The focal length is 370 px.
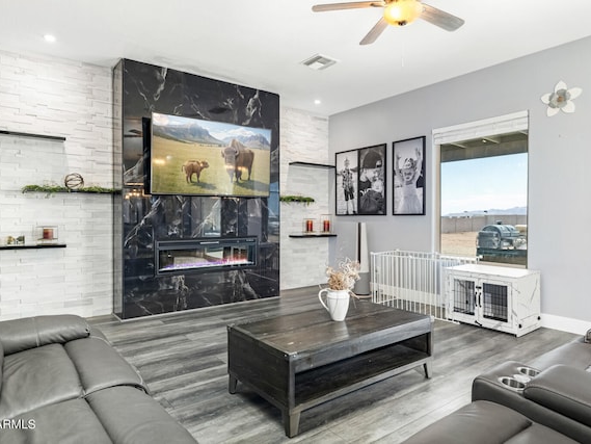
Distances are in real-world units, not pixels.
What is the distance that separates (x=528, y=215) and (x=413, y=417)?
3.03 meters

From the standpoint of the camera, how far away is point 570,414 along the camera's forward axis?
127cm

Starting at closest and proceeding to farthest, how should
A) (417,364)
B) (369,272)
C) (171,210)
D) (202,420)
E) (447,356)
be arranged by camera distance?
1. (202,420)
2. (417,364)
3. (447,356)
4. (171,210)
5. (369,272)

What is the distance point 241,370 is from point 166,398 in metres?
0.56

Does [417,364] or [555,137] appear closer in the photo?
[417,364]

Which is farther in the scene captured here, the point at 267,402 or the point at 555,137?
the point at 555,137

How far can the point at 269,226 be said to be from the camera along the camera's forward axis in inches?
219

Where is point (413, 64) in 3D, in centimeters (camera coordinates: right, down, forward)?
(143, -190, 453)

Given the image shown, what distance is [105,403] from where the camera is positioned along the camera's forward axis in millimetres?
1508

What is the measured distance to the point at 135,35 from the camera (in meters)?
3.80

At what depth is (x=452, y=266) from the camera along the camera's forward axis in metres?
4.73

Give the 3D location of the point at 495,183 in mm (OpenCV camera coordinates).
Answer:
(2499, -479, 4670)

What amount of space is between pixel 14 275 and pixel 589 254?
19.9 feet

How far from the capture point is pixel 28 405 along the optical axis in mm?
1508

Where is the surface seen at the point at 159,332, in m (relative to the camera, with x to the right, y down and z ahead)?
(-1.43, 1.16, 3.92)

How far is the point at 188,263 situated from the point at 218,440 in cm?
303

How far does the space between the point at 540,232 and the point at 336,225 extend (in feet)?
11.0

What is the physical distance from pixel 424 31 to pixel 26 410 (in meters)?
4.17

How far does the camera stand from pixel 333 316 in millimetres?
2707

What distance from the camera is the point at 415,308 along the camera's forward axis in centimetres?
510

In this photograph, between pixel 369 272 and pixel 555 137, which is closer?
pixel 555 137

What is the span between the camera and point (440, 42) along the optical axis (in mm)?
3911

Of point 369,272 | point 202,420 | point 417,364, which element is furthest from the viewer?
point 369,272
